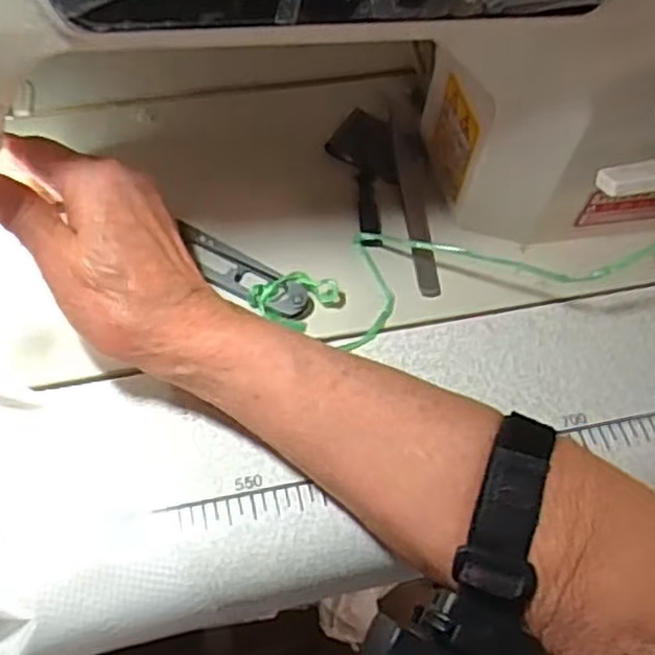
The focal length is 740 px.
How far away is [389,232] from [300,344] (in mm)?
118

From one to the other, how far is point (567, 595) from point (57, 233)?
9.28 inches

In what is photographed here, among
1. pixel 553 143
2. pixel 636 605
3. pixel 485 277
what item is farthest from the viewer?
pixel 485 277

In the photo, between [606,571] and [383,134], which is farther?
[383,134]

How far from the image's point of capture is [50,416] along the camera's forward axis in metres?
0.32

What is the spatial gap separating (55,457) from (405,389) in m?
0.15

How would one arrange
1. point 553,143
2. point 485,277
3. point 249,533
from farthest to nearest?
1. point 485,277
2. point 553,143
3. point 249,533

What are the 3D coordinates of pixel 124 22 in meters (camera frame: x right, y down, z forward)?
(-0.064, -0.096, 0.233)

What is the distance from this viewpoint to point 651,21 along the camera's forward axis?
281 mm

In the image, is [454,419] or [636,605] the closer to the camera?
[636,605]

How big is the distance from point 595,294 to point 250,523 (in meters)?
0.20

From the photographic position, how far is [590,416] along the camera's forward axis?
1.122 ft

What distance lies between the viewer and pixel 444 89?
383mm

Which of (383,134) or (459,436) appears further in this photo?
(383,134)

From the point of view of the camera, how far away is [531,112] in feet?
1.07

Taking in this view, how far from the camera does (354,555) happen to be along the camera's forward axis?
308mm

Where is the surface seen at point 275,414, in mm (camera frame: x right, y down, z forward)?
(-20, 34, 288)

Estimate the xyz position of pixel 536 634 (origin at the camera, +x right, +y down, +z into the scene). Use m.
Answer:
(0.073, 0.107, 0.260)

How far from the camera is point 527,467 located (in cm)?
26.8

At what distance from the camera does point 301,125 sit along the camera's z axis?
1.372 feet

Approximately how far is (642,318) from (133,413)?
24.8 cm

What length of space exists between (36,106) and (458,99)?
235 millimetres

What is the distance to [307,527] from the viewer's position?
306 millimetres
